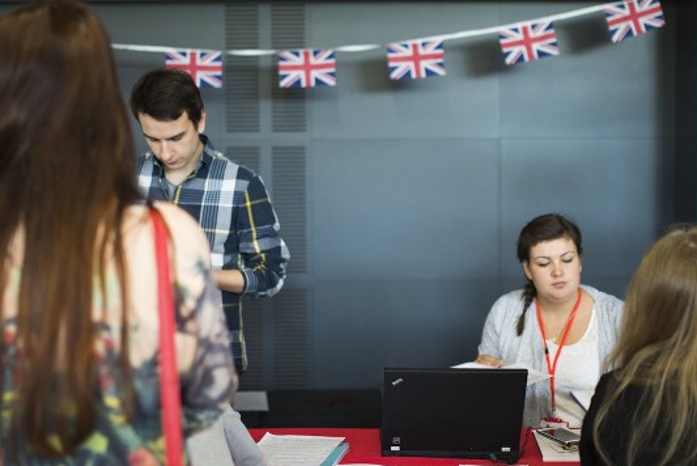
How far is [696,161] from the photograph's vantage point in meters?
3.88

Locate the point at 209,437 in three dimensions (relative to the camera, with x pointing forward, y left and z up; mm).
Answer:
(1697, 242, -357)

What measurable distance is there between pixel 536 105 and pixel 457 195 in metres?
0.52

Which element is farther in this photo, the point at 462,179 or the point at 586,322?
the point at 462,179

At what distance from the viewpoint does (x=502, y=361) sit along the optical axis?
8.98ft

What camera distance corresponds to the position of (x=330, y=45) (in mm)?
4106

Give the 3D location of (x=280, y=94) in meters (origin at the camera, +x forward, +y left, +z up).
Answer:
(4.14, 0.29, 0.59)

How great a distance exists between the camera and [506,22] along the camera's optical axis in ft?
13.5

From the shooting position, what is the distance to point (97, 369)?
104cm

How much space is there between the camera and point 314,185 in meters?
4.17

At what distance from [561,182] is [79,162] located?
10.9 ft

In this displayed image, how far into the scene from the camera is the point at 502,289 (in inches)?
165

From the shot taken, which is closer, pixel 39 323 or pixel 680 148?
pixel 39 323

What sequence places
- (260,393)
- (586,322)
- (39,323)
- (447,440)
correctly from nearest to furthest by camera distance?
(39,323) < (447,440) < (586,322) < (260,393)

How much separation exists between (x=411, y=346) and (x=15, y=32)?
3.29m

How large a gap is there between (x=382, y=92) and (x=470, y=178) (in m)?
0.53

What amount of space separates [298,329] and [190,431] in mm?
3026

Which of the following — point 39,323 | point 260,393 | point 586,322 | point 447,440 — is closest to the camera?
point 39,323

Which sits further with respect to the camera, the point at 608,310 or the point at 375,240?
the point at 375,240

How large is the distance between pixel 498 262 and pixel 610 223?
51 cm

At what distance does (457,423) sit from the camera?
87.3 inches

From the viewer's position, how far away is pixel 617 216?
4.18 metres

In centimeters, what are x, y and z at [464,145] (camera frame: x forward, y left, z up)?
(417, -50, 38)
